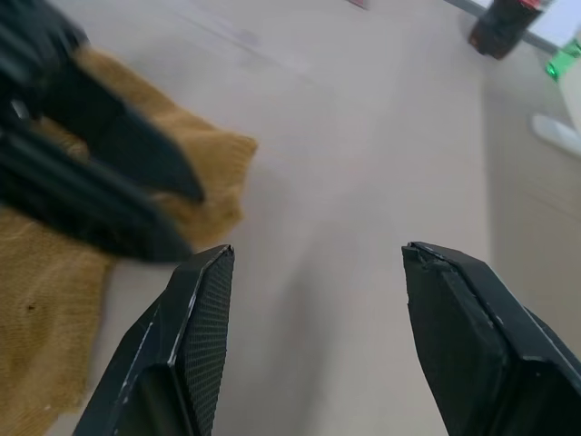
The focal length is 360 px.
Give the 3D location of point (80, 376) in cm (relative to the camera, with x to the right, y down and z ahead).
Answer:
(-7.0, 5.4, 12.1)

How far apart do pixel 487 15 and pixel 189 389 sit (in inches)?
21.10

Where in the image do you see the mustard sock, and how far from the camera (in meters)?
(55, 301), 0.130 meters

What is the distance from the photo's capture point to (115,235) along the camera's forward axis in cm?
12.1

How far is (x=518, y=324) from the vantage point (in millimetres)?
60

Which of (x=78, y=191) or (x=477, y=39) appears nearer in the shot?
(x=78, y=191)

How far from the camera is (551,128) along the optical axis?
378mm

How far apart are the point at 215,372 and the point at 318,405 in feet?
0.27

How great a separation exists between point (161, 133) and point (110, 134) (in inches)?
0.82

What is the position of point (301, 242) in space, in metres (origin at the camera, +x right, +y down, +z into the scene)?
(0.009, 0.013, 0.189)

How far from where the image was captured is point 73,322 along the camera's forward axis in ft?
0.42

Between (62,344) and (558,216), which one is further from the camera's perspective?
(558,216)

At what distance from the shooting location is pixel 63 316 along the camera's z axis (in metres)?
0.13

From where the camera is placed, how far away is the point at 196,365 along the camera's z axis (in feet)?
0.22

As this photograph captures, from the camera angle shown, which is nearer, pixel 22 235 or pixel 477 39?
pixel 22 235

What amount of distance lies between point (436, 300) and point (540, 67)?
23.26 inches

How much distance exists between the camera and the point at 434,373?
0.250ft

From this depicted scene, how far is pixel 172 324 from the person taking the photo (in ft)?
0.21
